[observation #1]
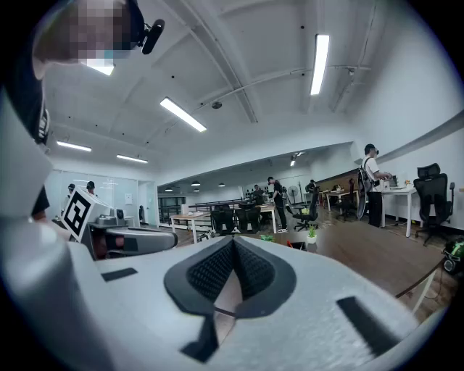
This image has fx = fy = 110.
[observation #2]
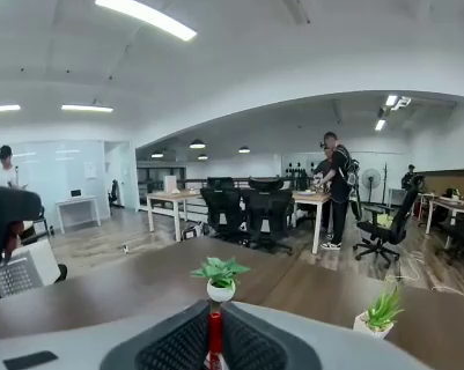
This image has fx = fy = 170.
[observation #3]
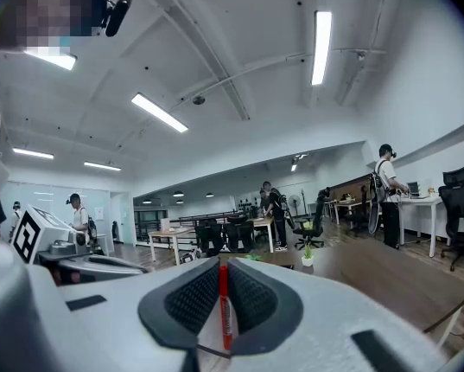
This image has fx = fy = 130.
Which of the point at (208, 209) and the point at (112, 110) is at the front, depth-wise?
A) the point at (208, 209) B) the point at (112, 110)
B)
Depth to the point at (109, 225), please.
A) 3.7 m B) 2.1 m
A)
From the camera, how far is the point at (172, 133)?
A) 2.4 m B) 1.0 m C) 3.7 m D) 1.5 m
C)
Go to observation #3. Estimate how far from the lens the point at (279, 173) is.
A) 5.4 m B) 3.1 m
A)
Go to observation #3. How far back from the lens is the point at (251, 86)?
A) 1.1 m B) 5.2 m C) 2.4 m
C)
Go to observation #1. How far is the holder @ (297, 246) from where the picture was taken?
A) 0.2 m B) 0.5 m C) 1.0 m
B)
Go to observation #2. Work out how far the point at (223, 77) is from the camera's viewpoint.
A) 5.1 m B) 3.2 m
B)
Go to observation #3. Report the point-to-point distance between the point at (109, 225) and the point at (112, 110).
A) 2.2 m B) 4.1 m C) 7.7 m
B)
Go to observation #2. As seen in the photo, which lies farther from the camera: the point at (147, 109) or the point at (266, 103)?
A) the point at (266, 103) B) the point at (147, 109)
B)
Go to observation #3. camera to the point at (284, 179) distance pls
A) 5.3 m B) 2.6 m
A)
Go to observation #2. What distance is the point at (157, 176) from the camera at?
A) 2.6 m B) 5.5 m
B)
